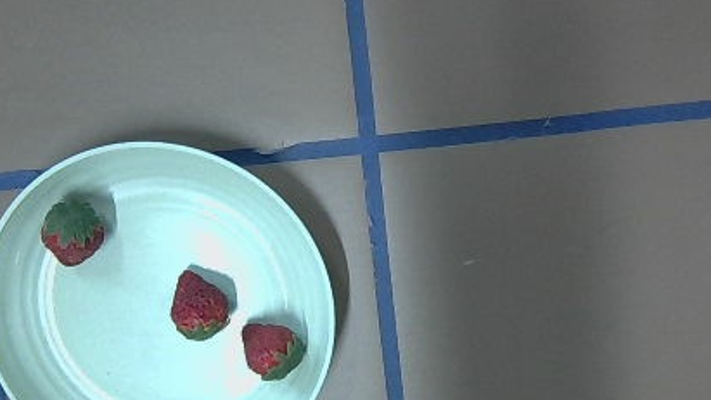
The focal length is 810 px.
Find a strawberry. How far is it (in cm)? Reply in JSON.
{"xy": [73, 232], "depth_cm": 43.6}
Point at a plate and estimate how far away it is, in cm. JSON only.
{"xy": [89, 354], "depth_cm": 47.5}
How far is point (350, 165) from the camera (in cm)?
45.5
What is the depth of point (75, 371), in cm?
47.6
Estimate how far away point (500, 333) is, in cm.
47.6
